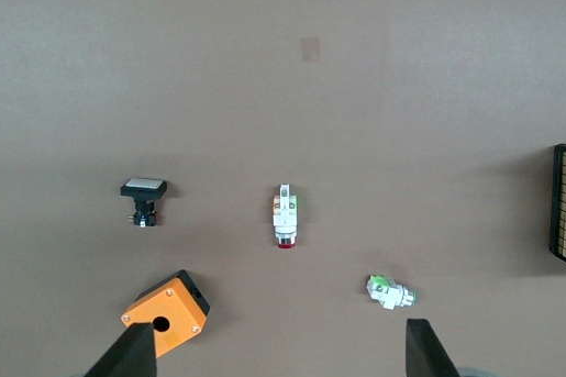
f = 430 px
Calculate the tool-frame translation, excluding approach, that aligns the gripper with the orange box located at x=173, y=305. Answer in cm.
Left: 16.1 cm, then down: 13.8 cm.

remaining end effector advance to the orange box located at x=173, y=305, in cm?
35.5 cm.

